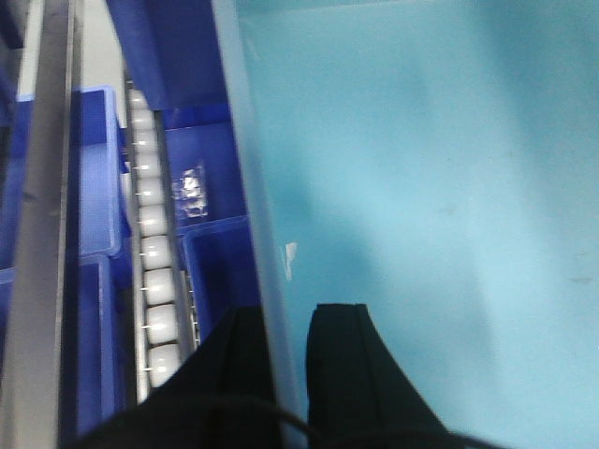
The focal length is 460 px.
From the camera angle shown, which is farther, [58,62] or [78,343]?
[58,62]

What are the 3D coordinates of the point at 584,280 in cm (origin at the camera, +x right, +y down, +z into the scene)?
(12.3, 3.2, 19.4)

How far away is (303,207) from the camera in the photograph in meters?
0.197

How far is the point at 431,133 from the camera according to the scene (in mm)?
202

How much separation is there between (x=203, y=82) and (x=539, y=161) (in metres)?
0.312

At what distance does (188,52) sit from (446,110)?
257mm

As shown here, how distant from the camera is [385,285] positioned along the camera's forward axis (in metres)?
0.187

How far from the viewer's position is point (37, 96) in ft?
1.527

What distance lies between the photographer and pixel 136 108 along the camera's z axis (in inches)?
20.62

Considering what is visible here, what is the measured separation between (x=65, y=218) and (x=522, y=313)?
1.132 ft

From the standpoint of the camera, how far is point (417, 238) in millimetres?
194

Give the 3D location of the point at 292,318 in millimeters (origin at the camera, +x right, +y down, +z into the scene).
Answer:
(1, 44, 177)

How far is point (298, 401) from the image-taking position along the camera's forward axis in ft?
0.280

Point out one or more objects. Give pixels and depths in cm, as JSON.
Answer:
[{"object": "pale turquoise-blue plastic bin", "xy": [421, 187], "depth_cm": 19.8}]

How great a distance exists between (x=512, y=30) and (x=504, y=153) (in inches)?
2.35

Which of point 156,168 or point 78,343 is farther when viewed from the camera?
point 156,168

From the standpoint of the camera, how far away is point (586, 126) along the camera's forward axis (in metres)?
0.209

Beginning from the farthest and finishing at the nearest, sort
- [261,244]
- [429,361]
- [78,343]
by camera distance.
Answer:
[78,343]
[429,361]
[261,244]
